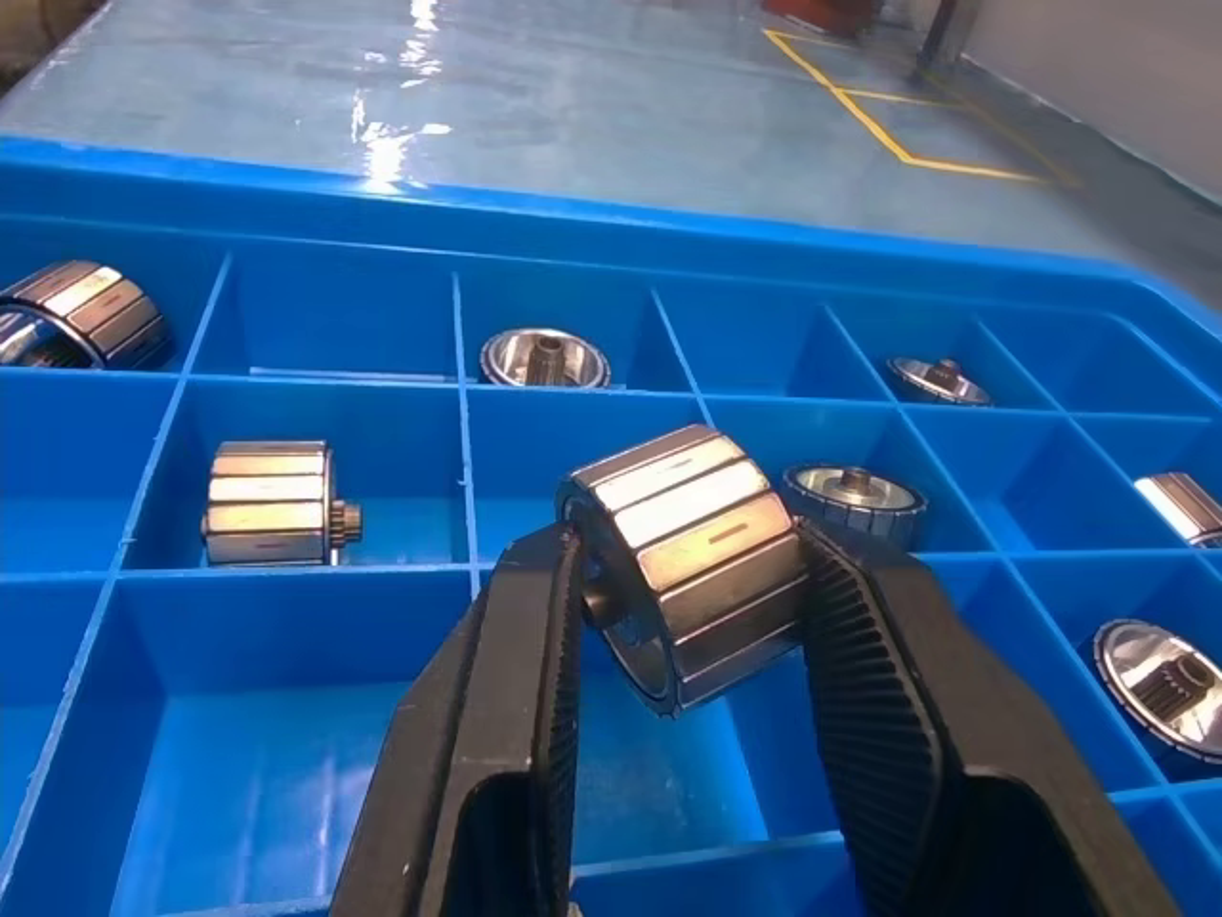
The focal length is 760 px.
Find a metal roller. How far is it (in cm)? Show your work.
Position in the image: (273, 507)
Edges: (209, 503), (350, 503)
Size in pixels = 350 - 209 = 141 px
Real size ≈ 2.5 cm
Depth = focal length * real size / size in pixels = 760 * 2.5 / 141 = 13.5 cm
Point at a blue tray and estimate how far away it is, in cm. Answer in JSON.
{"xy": [193, 711], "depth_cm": 13.5}
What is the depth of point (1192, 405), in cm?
21.1
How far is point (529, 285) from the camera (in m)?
0.194
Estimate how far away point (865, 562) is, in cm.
8.0
